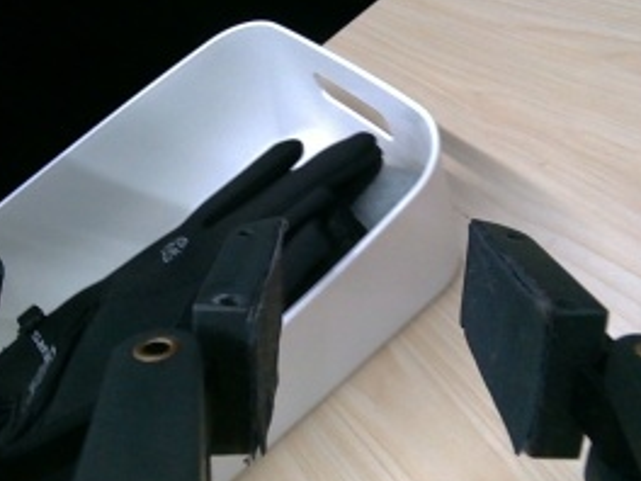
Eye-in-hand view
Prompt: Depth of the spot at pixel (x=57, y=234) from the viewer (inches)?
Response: 13.3 inches

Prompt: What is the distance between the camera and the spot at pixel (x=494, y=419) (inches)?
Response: 9.5 inches

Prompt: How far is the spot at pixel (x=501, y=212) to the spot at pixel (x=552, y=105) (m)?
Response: 0.084 meters

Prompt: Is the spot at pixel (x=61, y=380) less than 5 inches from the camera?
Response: no

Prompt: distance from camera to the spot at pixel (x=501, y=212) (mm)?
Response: 295 millimeters

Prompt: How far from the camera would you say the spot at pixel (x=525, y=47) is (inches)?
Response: 14.1 inches

